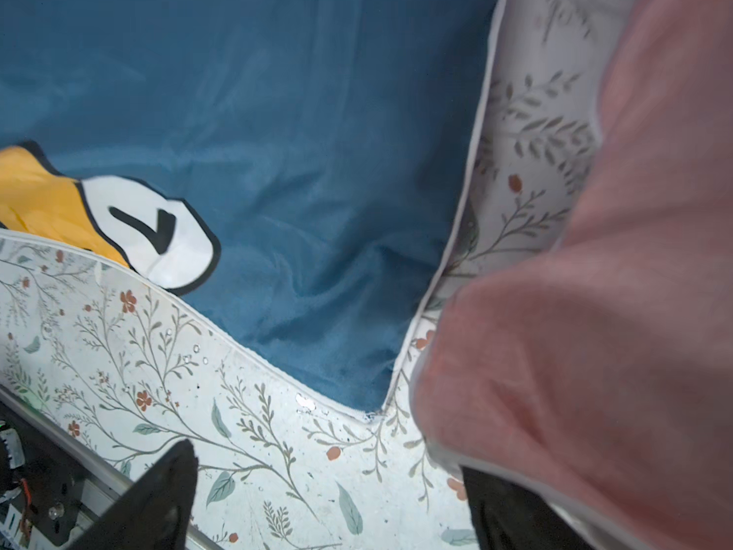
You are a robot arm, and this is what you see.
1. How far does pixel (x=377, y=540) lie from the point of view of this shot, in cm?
Estimated at 21 centimeters.
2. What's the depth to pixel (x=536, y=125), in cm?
Estimated at 18 centimeters.
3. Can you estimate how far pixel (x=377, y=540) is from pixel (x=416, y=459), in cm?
approx 6 centimeters
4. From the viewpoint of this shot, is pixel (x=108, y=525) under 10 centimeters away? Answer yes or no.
yes
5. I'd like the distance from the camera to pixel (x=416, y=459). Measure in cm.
Close to 20 centimeters.
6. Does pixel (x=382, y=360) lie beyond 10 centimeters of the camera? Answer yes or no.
yes
